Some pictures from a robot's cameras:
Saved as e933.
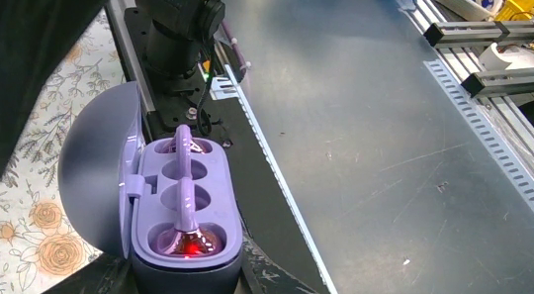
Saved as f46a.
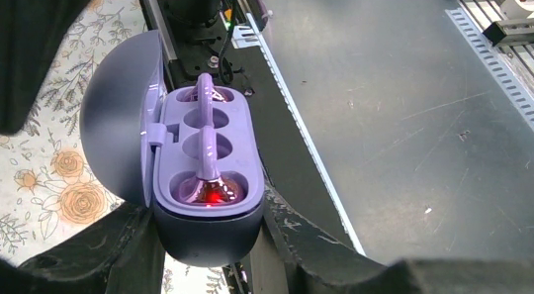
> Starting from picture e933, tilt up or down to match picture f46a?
Down.
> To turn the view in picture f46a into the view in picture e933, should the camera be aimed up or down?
Up.
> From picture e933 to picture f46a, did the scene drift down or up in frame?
Up.
